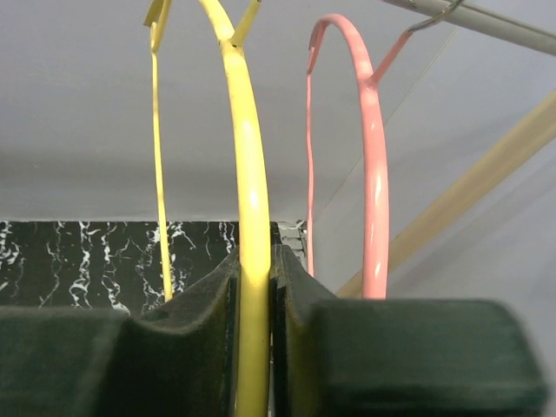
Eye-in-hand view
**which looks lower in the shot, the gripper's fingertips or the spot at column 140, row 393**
the spot at column 140, row 393

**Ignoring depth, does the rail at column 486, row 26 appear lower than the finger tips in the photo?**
no

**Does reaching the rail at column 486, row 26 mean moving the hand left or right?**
right

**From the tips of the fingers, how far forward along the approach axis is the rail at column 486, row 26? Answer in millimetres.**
approx. 88 millimetres

